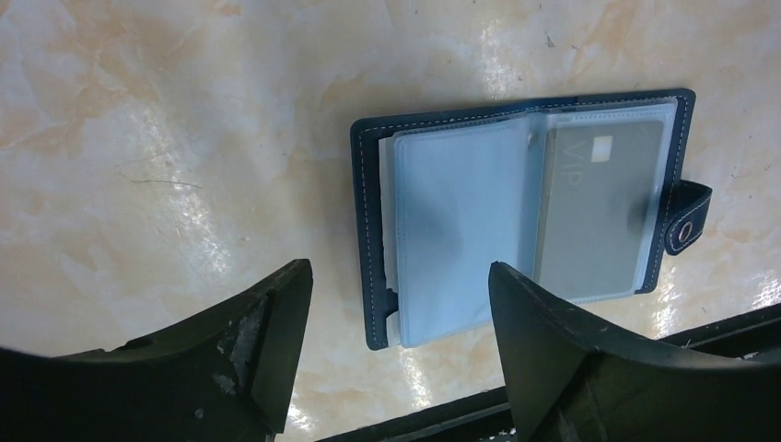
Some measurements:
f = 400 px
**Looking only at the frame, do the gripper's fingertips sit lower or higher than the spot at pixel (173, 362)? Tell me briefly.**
The gripper's fingertips are higher in the frame.

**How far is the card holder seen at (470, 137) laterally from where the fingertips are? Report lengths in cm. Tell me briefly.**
From here, 2.7 centimetres to the right.

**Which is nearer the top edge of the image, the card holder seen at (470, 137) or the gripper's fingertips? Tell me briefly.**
The card holder seen at (470, 137) is nearer the top of the image than the gripper's fingertips.

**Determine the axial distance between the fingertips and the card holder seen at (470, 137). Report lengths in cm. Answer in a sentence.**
That'd be 3.7 centimetres.

